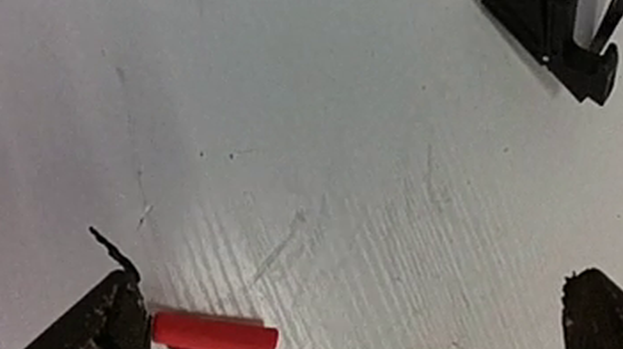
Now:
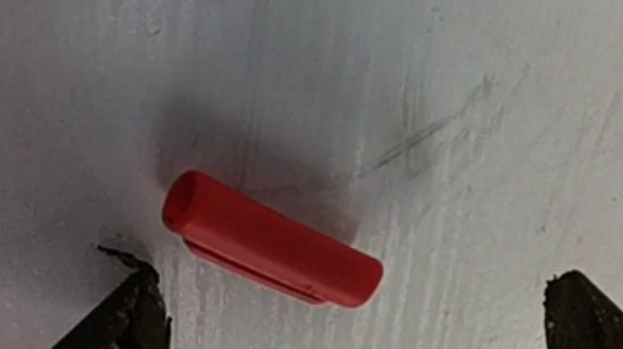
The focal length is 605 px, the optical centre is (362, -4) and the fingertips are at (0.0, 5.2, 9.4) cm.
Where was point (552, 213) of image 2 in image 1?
[400, 266]
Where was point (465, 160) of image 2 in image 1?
[310, 259]
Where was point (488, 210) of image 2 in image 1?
[344, 281]
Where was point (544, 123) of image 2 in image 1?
[355, 219]
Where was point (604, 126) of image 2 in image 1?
[408, 203]
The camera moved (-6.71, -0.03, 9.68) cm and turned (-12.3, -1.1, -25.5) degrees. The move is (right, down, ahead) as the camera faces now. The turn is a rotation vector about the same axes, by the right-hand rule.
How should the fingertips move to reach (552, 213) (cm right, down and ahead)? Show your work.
Same point in image 1: (400, 266)
Lens distortion: too large to triangulate
Estimated depth ~ 14.4 cm
Right of the camera ~ 4.9 cm
Down from the camera ~ 5.6 cm
From the fingertips = (right, down, depth) - fingertips = (4.9, 5.6, 14.4) - (0.0, 5.2, 9.4) = (4.9, 0.4, 5.0) cm
Between the fingers? no
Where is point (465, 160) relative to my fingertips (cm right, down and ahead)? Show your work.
Same point in image 1: (310, 259)
Lens distortion: too large to triangulate
Estimated depth ~ 12.5 cm
Right of the camera = (x - centre x) * depth / focal length = (465 - 362) * 12.5 / 605 = 2.1 cm
Down from the camera = (y - centre y) * depth / focal length = (160 - (-4)) * 12.5 / 605 = 3.4 cm
From the fingertips = (right, down, depth) - fingertips = (2.1, 3.4, 12.5) - (0.0, 5.2, 9.4) = (2.1, -1.8, 3.1) cm
Between the fingers? no
